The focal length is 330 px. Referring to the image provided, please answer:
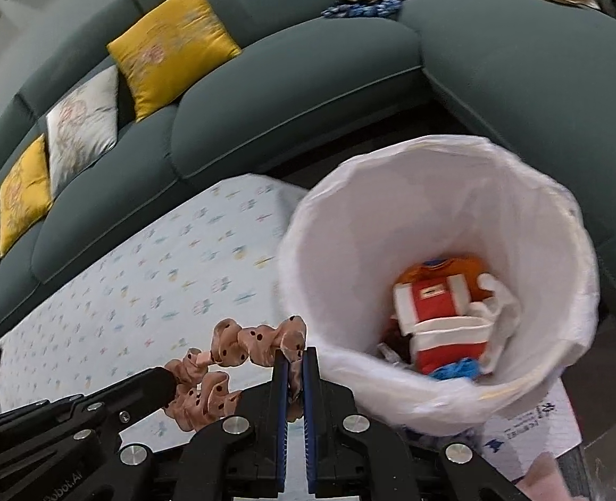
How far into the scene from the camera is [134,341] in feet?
1.10

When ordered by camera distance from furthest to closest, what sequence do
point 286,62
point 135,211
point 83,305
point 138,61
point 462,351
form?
point 138,61 > point 135,211 > point 286,62 > point 83,305 > point 462,351

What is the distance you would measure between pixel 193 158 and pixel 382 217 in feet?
1.89

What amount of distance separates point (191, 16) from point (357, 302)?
3.519 ft

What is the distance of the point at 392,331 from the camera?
391 millimetres

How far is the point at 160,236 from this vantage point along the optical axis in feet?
1.41

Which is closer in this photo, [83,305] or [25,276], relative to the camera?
[83,305]

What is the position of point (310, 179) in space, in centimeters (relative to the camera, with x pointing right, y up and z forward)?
(0.8, 22.9, 104.4)

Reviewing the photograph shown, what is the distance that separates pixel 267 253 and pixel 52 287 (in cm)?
103.8

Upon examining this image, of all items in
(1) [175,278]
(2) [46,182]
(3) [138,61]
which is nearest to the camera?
(1) [175,278]

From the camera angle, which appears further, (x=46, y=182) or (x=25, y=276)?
(x=46, y=182)

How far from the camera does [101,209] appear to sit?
80.0cm

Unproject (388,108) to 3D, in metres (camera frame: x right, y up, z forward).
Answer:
(0.209, 0.373, 0.788)

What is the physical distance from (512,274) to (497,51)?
45.4cm

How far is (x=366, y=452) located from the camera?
6.5cm

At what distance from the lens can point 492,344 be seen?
321mm

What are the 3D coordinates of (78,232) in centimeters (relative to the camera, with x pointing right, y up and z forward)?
(-68.5, 7.0, 81.8)

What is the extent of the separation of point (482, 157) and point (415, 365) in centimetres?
22.5

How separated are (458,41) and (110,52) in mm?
1186

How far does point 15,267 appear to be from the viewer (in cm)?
90.3

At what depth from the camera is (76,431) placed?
0.07 m

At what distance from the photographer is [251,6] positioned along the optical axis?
0.93m

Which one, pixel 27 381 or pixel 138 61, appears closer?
pixel 27 381
